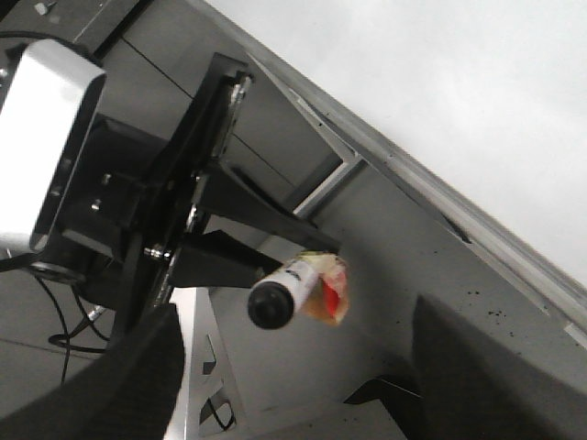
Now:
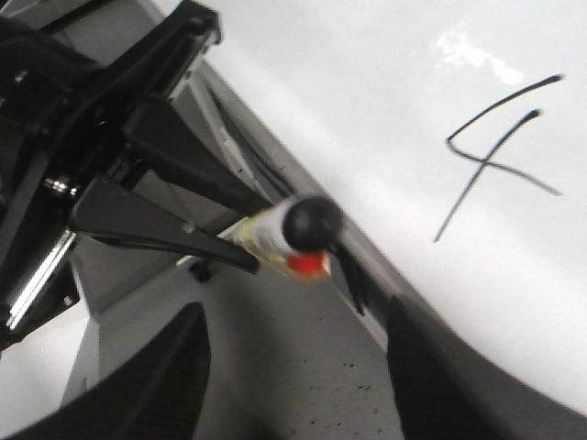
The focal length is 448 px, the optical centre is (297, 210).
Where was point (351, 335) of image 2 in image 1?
[472, 262]
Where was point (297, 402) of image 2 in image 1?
hidden
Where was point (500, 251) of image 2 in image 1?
[564, 144]
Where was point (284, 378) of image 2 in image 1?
[408, 313]
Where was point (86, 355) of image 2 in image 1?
[202, 316]
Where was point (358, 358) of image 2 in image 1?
[483, 285]
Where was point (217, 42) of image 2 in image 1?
moved
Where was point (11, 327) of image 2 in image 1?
moved
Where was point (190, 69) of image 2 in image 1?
moved
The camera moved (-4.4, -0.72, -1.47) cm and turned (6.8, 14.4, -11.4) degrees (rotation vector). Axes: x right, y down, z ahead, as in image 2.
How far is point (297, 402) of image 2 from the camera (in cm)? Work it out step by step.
In image 1: hidden, so can't triangulate
Depth ≈ 117.6 cm
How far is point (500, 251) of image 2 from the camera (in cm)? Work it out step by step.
In image 1: (564, 144)
Lens distortion: small
Without the rotation = (564, 144) rotated by (-6.8, -14.4, 11.4) degrees = (430, 239)
Shift in x = 430 - 500 = -70 px
Pixels from centre = 430 - 297 = 133 px
Depth = (focal length * move right - pixels from centre * move ahead) / shift = (448 * (-4.4) - 133 * (-1.47)) / (-70) = (-1971.2 - (-195.51)) / (-70) = -1775.69 / (-70) = 25.4 cm
